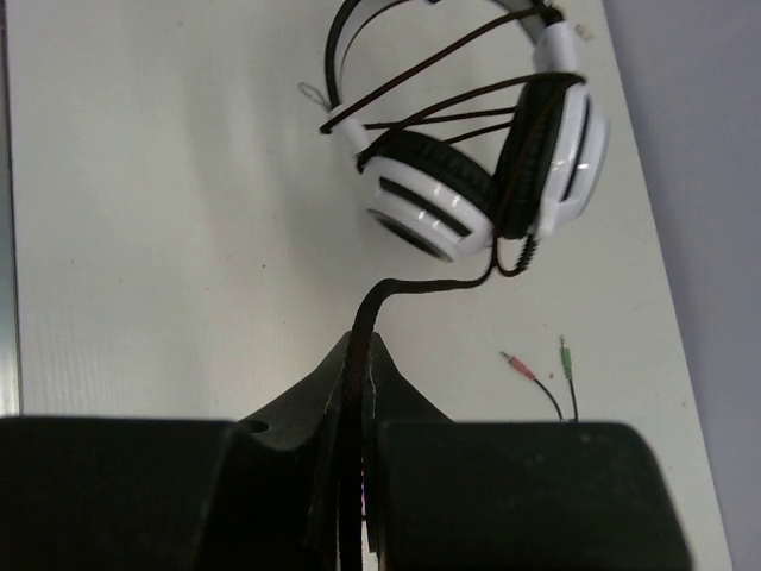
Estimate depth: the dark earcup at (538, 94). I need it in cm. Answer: 26.5
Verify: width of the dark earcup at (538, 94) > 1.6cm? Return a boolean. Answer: true
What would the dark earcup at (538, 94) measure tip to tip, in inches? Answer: 3.6
